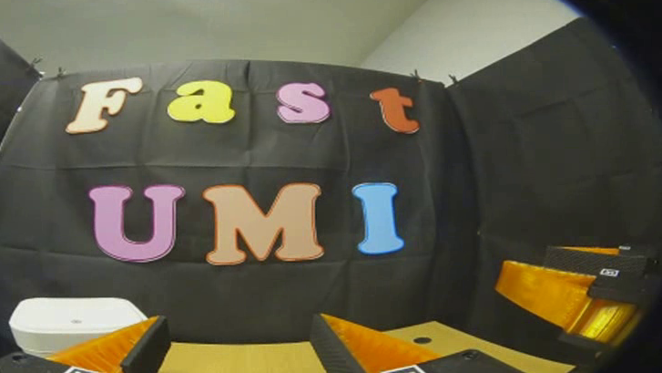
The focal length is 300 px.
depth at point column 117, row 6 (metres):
1.088
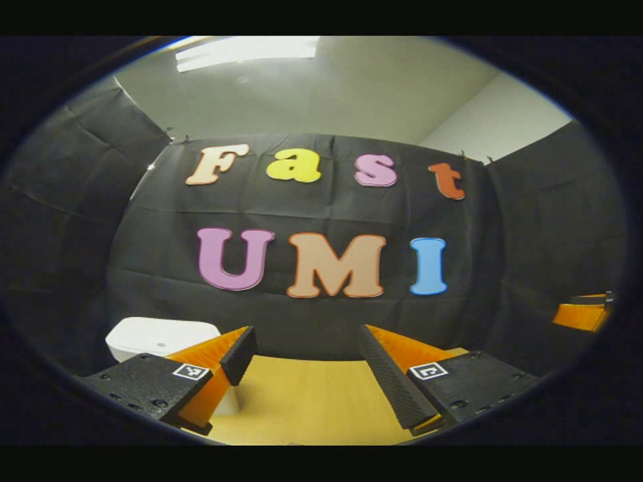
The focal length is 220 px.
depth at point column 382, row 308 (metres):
0.699
